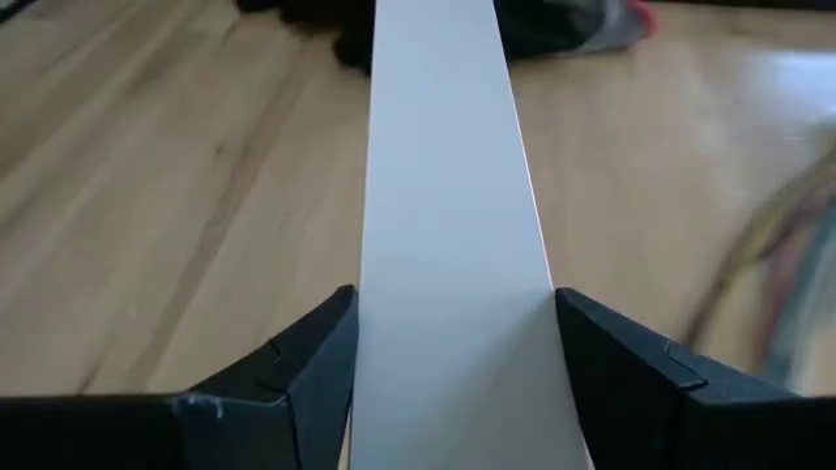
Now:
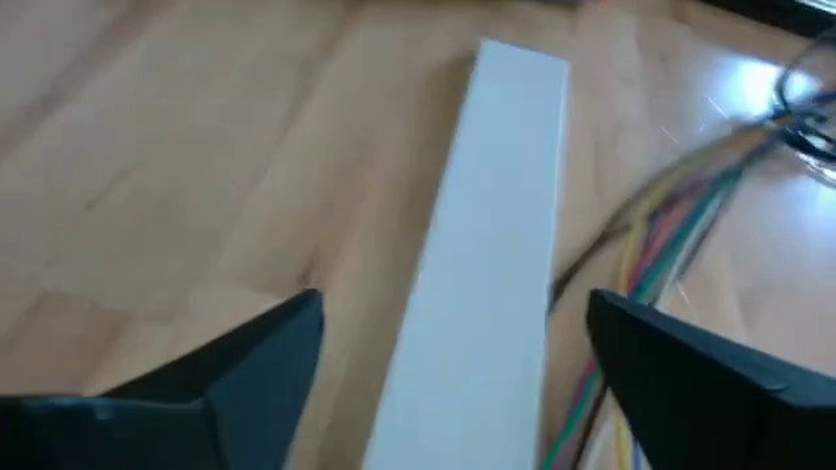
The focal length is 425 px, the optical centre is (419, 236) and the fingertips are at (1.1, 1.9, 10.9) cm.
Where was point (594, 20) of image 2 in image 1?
[649, 56]
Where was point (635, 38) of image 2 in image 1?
[694, 65]
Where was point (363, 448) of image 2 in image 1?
out of view
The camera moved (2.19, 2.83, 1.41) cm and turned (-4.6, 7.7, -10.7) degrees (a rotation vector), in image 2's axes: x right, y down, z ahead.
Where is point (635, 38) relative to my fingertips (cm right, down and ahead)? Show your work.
Same point in image 1: (694, 65)
Lens distortion: small
Corrected for the turn = (694, 65) rotated by (4.6, -7.7, 10.7) degrees = (654, 87)
Shift in y = 87 - 38 = 49 px
Pixels from centre = 87 - 236 = -149 px
Depth = (focal length · move down - pixels from centre · move ahead) / shift = (425 · 2.83 - (-149) · 1.41) / 49 = (1202.75 - (-210.09)) / 49 = 1412.84 / 49 = 28.8 cm
Right of the camera ≈ 14.8 cm
Down from the camera ≈ -13.6 cm
Offset = (right, down, depth) - fingertips = (14.8, -13.6, 28.8) - (1.1, 1.9, 10.9) = (13.7, -15.5, 17.9) cm
Between the fingers? no
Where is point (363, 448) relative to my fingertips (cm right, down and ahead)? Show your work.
Same point in image 1: out of view, so can't triangulate
Depth by eye ≈ 13.1 cm
Right of the camera = (x - centre x) · depth / focal length = (363 - 419) · 13.1 / 425 = -1.7 cm
Down from the camera = (y - centre y) · depth / focal length = (448 - 236) · 13.1 / 425 = 6.5 cm
Offset = (right, down, depth) - fingertips = (-1.7, 6.5, 13.1) - (1.1, 1.9, 10.9) = (-2.8, 4.6, 2.2) cm
Between the fingers? no
